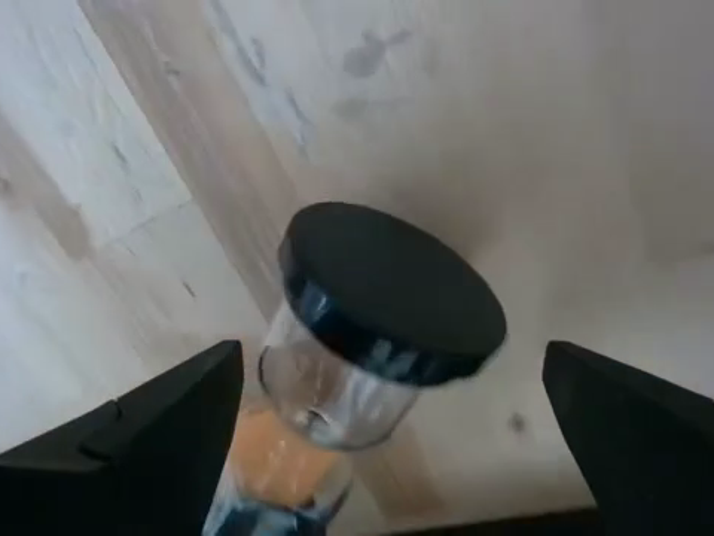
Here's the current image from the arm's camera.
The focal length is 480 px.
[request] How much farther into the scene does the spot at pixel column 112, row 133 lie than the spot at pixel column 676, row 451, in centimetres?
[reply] 2.1 cm
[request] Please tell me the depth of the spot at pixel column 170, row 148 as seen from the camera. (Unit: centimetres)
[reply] 9.1 cm
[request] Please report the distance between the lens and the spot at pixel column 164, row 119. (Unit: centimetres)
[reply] 8.8 cm
